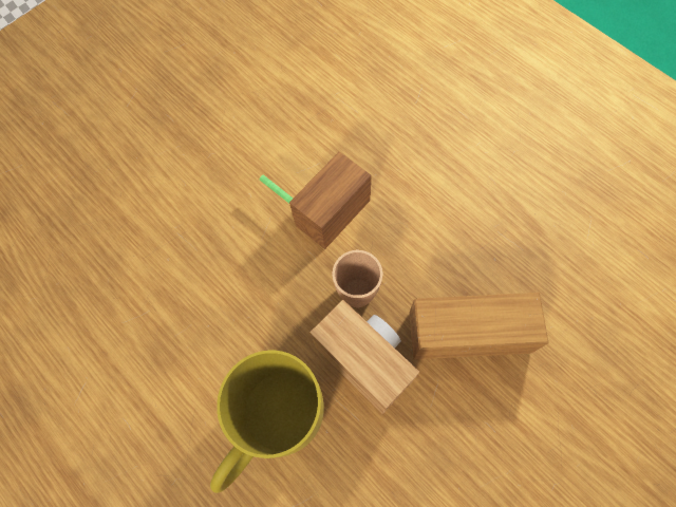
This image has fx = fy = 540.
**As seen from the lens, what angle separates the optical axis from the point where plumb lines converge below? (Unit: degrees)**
About 21°.

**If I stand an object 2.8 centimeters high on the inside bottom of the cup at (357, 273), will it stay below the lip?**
Yes.

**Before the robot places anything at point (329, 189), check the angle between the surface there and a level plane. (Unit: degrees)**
About 0°.

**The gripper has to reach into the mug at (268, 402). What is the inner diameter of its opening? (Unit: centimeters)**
About 7.8 centimeters.

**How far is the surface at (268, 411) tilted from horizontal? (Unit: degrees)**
About 0°.

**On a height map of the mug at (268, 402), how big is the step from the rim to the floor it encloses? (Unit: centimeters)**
About 8.9 centimeters.

